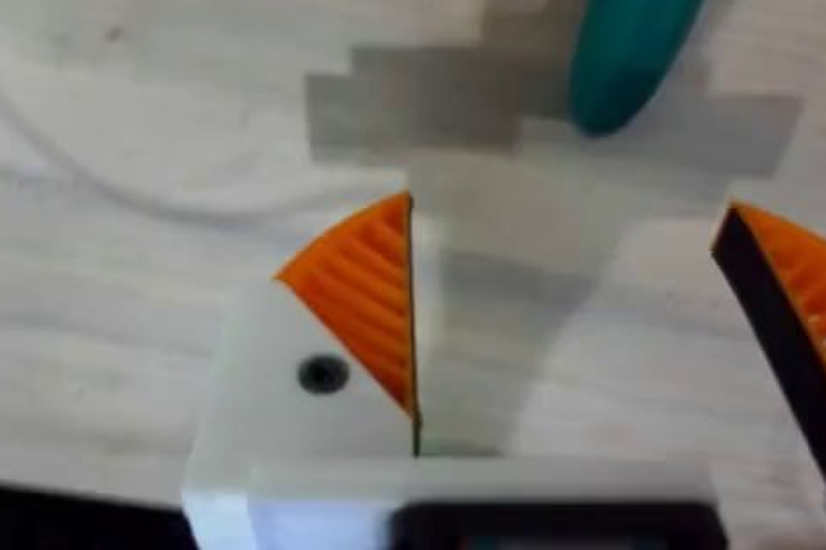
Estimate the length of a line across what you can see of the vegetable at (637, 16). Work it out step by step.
Actual size: about 3.3 cm
Endpoints: (588, 0), (687, 33)
Size in pixels = sqrt((687 - 588)^2 + (33 - 0)^2) = 104 px
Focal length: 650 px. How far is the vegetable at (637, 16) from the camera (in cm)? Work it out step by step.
Distance = focal length * actual size / size in pixels = 650 * 3.3 / 104 = 20.6 cm
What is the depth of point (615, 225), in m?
0.27
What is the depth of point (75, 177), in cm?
26.6
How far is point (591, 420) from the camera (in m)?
0.32
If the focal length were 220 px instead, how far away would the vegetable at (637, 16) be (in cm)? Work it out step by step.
Distance = focal length * actual size / size in pixels = 220 * 3.3 / 104 = 7.0 cm
